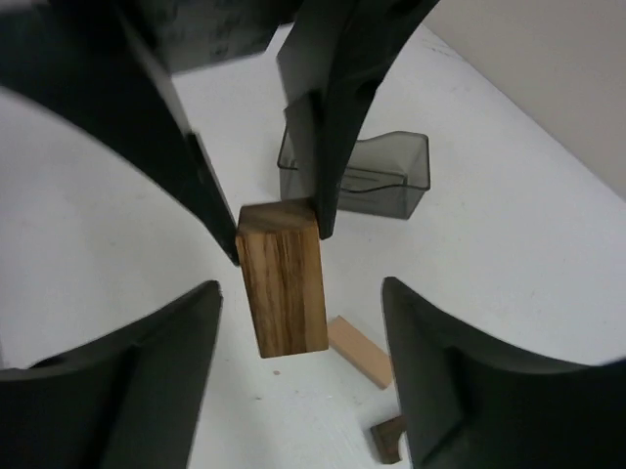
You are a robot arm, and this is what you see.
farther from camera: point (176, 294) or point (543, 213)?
point (543, 213)
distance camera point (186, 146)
10.3 cm
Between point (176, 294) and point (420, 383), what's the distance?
33.1 cm
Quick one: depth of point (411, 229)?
44.4 cm
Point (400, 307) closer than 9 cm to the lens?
no
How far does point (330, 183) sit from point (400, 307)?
5.2 cm
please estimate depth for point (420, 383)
9.7 cm
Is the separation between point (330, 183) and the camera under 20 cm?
yes
